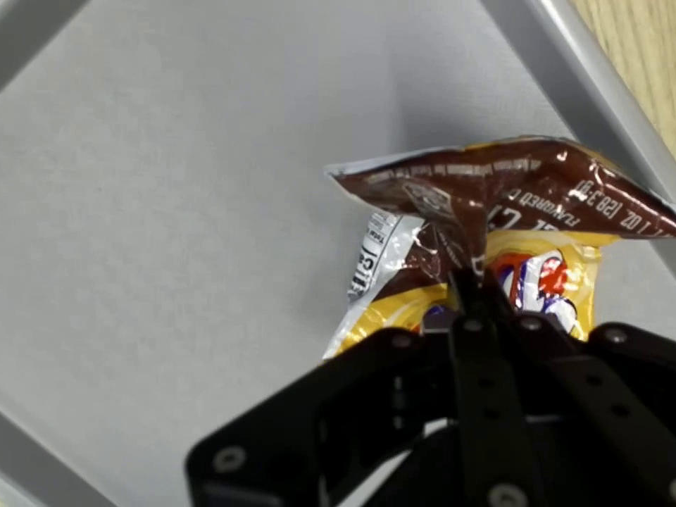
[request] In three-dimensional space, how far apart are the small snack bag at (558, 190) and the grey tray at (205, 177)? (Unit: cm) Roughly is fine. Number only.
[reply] 13
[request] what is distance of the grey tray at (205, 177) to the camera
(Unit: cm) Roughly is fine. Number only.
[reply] 21
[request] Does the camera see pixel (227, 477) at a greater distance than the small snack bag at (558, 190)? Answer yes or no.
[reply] no
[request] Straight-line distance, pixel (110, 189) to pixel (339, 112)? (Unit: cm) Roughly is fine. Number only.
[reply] 9
